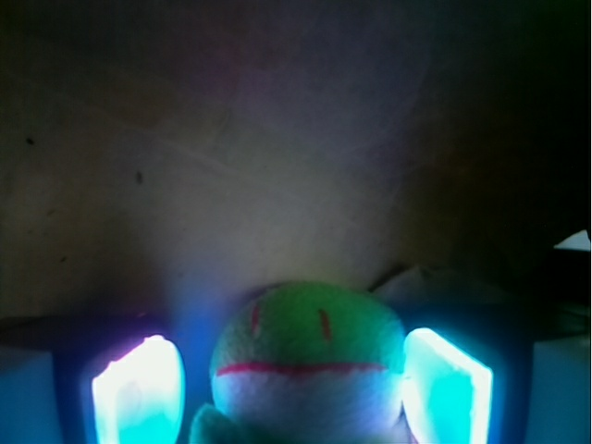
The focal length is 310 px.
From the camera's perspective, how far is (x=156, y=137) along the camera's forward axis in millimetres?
75

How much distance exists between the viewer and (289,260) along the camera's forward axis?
8.4 centimetres

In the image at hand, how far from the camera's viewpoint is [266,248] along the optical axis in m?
0.083

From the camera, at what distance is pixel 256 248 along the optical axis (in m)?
0.083

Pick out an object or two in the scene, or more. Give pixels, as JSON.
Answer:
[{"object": "small fuzzy green animal", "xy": [306, 361]}]
